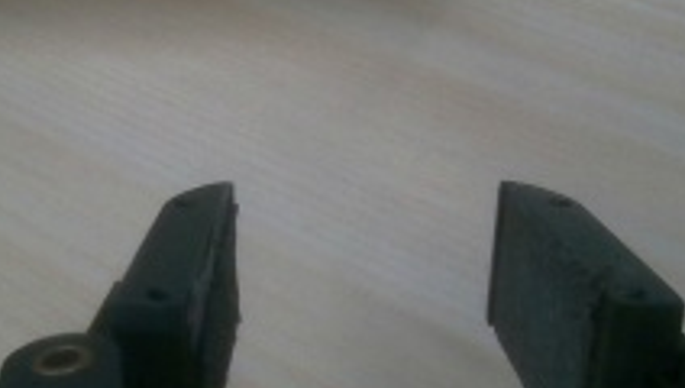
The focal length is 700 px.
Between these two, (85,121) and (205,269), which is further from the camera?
(85,121)

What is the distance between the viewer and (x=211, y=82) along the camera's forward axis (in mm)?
182

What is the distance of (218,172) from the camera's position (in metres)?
0.173

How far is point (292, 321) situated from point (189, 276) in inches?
3.22

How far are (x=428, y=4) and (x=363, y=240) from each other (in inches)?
2.54

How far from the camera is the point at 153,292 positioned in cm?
7.4

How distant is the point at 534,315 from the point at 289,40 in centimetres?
11.6

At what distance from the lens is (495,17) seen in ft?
0.578

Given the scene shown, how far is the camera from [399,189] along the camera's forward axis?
6.44 inches

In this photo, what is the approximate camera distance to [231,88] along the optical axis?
0.593 ft

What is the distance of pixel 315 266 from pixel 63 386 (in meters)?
0.099

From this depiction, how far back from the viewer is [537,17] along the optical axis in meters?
0.174

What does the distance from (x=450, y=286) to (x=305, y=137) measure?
50 mm

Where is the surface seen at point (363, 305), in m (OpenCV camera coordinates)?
(0.004, 0.024, 0.155)

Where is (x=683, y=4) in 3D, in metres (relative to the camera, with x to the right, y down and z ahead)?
(0.080, -0.045, 0.169)

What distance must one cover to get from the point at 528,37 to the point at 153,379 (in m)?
0.133

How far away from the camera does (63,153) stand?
181 mm

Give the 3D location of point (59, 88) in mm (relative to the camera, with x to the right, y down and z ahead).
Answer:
(-78, -29, 190)

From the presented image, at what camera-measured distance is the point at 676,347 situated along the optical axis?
0.073 metres

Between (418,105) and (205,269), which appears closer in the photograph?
(205,269)

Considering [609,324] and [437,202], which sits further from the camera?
[437,202]
